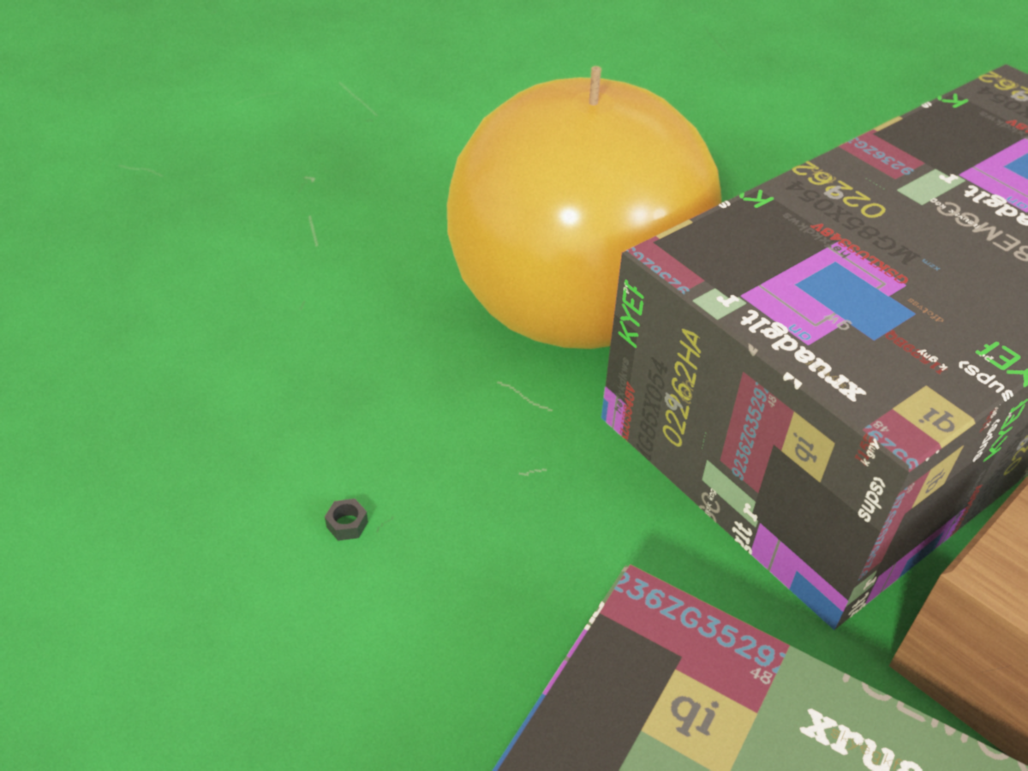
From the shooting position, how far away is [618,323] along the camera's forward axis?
0.269m

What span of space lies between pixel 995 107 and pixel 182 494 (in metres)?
0.262

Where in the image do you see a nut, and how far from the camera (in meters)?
[343, 511], 0.271 meters

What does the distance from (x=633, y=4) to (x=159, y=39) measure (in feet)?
0.720

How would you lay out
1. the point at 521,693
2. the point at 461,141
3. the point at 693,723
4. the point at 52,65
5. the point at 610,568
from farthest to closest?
the point at 52,65, the point at 461,141, the point at 610,568, the point at 521,693, the point at 693,723

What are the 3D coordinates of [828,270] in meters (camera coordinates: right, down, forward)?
(0.077, -0.028, 0.250)

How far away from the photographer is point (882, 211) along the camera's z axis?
0.878 feet

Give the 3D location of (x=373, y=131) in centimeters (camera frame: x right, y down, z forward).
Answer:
(-5.6, -10.1, 40.5)

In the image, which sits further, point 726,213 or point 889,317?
point 726,213

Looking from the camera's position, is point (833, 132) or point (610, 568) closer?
point (610, 568)

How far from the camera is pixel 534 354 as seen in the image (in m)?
0.318

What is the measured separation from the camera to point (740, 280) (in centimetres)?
24.6

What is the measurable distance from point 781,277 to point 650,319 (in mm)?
33

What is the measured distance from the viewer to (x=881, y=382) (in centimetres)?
22.3

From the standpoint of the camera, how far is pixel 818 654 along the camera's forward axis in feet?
0.810

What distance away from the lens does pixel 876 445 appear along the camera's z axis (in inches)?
8.31

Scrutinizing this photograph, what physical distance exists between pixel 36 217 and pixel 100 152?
43 mm

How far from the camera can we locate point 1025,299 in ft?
0.800
